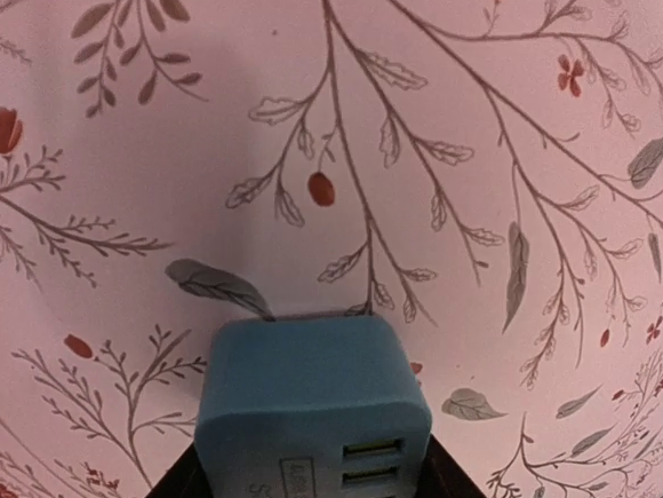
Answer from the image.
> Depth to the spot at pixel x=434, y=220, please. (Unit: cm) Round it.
Its depth is about 10 centimeters.
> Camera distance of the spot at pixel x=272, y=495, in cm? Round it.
Estimated at 7 centimeters.
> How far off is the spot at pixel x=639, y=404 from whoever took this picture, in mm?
About 158 millimeters from the camera.
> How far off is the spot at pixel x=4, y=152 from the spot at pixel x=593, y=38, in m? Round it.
roughly 0.17 meters
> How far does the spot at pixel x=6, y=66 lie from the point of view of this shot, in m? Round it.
Estimated at 0.06 meters.
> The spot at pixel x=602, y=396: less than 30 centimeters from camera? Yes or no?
Yes
